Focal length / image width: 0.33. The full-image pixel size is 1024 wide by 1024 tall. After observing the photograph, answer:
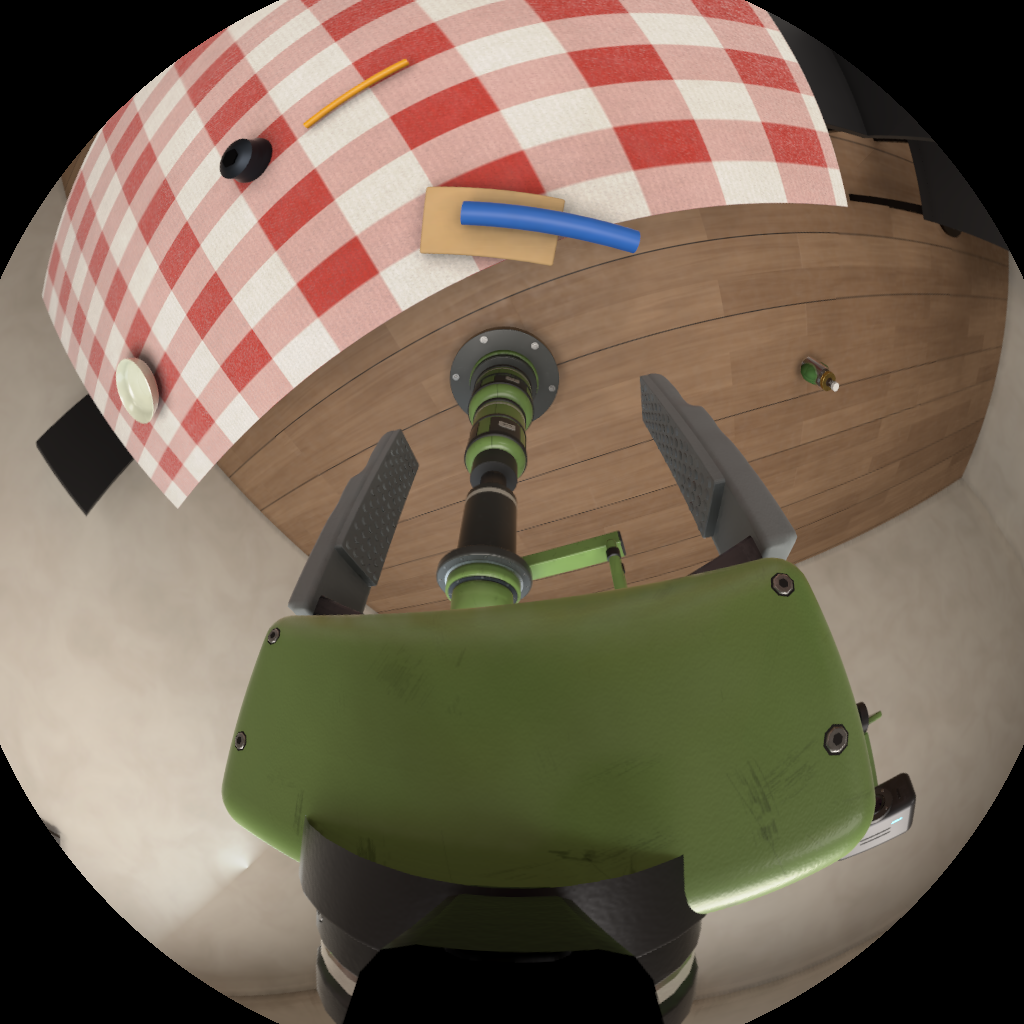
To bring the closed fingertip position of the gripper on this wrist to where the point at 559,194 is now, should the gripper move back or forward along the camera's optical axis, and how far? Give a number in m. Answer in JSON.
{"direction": "forward", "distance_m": 0.164}

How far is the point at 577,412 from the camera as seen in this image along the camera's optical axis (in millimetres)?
1358

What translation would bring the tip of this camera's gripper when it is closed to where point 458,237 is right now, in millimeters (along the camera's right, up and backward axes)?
(-73, 317, -195)

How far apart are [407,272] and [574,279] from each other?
2.757 feet

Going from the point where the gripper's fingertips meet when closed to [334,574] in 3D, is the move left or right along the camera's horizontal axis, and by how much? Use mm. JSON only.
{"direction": "left", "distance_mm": 58}

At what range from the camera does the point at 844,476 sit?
1472 millimetres

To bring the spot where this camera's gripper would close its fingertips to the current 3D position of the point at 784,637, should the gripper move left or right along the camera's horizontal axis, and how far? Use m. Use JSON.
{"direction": "right", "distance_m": 0.033}

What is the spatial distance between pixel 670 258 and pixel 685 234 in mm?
119

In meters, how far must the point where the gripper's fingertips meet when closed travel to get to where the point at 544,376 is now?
1.171

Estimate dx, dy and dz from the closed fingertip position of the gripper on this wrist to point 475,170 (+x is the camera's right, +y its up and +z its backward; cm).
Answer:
(-5.1, 40.8, -14.0)

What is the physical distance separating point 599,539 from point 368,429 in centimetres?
125.6

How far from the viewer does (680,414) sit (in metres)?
0.096

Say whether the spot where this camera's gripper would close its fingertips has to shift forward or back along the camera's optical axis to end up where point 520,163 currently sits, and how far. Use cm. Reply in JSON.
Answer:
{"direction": "forward", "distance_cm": 13.2}

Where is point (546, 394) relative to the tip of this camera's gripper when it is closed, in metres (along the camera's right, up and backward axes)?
(0.130, 0.417, -1.118)

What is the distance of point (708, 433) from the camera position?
0.281ft

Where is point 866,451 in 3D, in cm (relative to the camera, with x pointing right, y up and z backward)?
(231.7, 39.5, -131.6)

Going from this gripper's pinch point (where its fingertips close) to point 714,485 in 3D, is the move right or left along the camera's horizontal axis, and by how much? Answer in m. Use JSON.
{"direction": "right", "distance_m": 0.047}

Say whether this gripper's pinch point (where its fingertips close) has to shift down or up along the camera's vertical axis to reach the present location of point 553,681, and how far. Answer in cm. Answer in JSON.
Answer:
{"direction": "down", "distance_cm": 6.1}

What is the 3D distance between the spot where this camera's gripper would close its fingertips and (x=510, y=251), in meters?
0.366

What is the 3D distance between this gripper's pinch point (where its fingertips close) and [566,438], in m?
1.359
